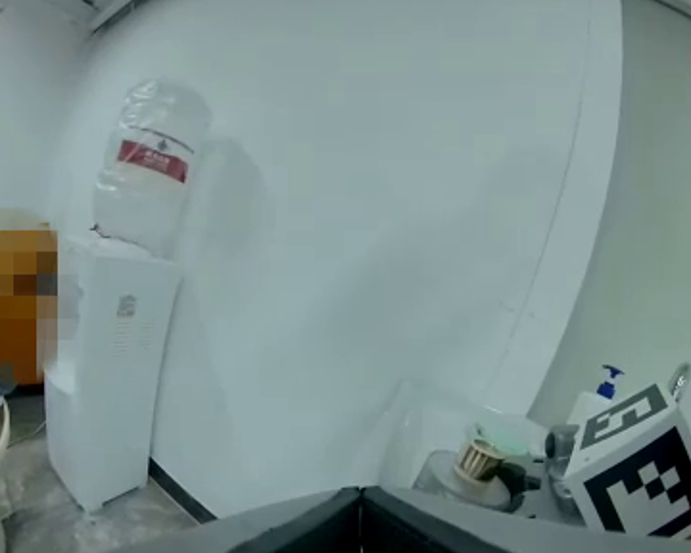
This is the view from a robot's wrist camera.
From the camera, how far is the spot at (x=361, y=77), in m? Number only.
0.766

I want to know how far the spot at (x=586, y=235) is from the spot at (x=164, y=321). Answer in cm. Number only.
111.9

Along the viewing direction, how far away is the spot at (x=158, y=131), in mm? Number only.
710

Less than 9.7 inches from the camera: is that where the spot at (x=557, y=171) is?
no

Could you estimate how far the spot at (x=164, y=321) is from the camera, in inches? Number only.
32.2

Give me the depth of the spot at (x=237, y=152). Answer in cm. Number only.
88.0

